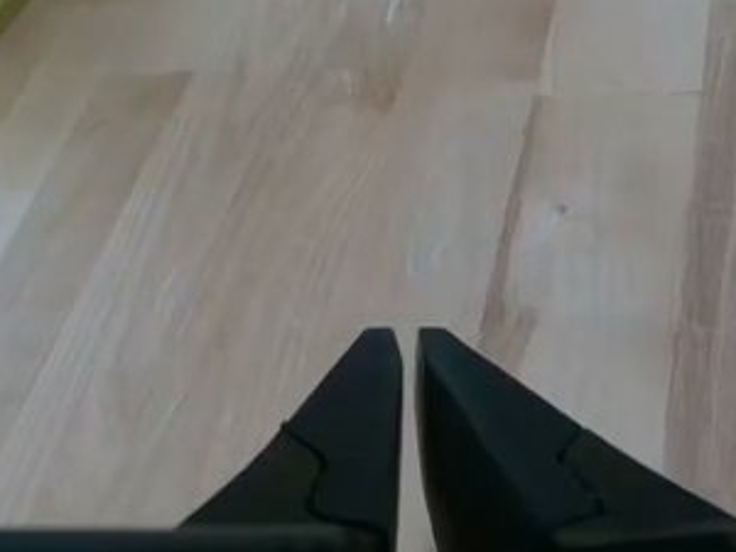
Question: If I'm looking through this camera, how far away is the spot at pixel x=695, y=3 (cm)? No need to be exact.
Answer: 25 centimetres

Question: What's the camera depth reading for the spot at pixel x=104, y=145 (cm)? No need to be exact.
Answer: 31 centimetres

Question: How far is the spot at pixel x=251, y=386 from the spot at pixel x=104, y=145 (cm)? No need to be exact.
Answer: 14 centimetres

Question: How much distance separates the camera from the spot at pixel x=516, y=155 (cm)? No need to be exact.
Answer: 24 centimetres

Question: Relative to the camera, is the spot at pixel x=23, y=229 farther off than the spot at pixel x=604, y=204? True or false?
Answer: true

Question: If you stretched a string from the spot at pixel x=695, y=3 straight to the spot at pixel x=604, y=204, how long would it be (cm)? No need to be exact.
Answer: 8 centimetres

